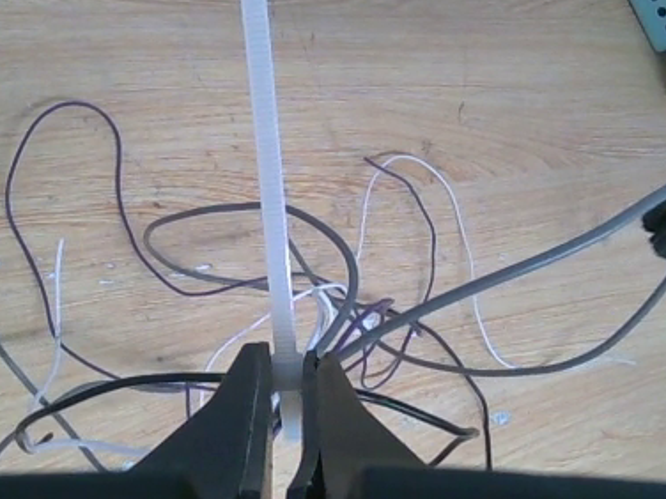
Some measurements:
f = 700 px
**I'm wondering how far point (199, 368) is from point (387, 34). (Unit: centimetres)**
25.5

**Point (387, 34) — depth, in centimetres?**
46.9

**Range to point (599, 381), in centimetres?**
50.8

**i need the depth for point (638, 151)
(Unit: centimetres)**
57.6

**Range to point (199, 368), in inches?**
14.3

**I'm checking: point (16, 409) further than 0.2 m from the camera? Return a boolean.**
True

